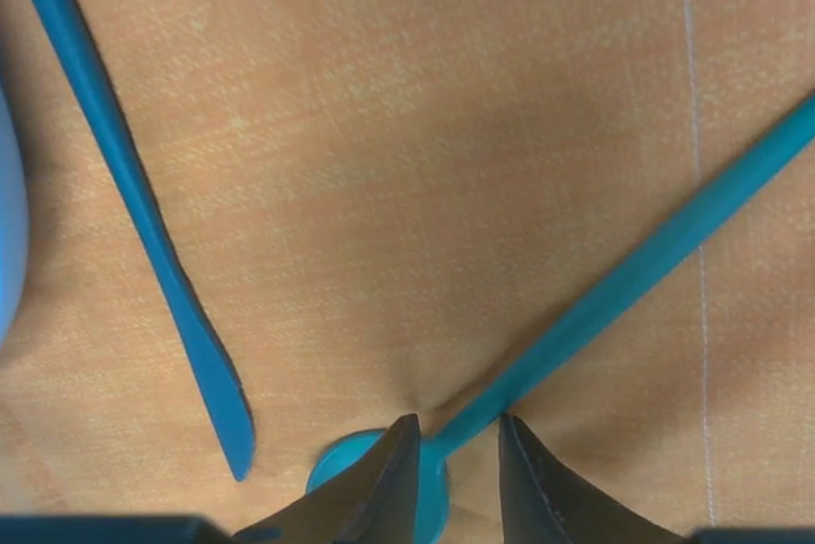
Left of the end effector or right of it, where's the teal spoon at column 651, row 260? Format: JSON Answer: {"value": "right"}
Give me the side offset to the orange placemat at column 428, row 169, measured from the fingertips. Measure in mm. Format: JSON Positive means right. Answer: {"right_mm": -5}
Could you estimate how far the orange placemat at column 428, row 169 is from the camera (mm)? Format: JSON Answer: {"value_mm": 126}
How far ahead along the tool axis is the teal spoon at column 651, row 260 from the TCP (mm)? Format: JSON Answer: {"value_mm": 11}
